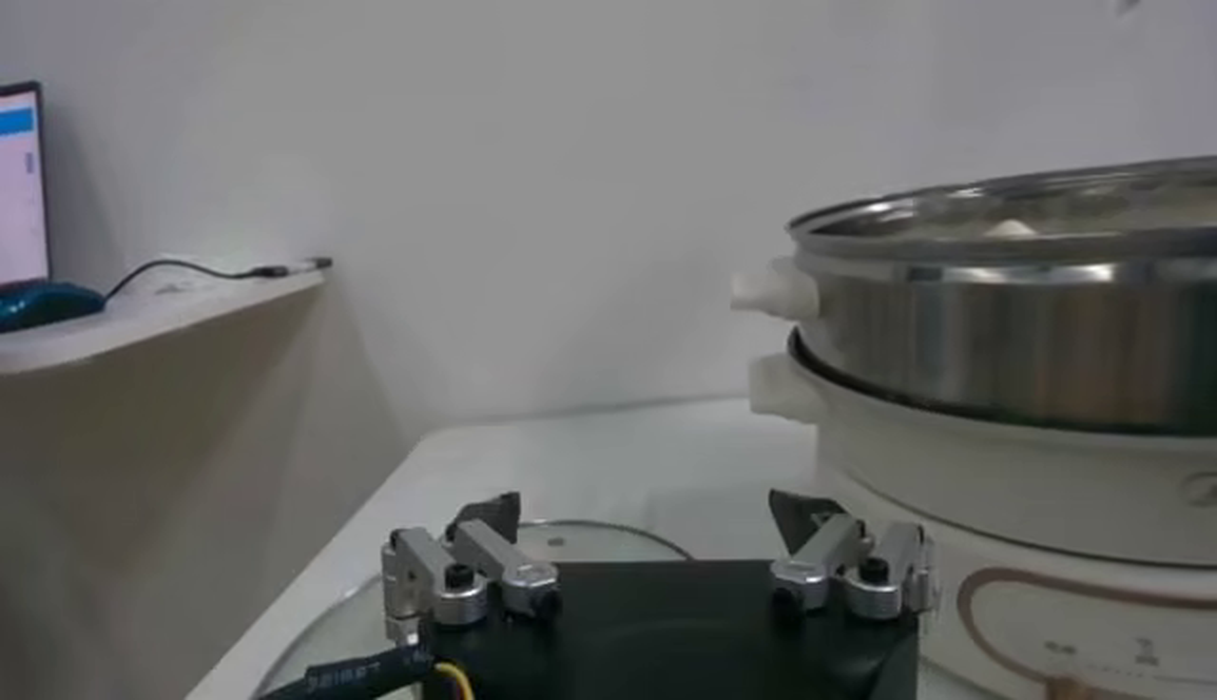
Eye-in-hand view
straight-line distance the lid at (345,636) to the white handle at (780,290) (m) = 0.346
gripper opening for the white handle at (780,290) (m) = 0.044
greater camera distance (the white handle at (780,290), the lid at (345,636)) = lid
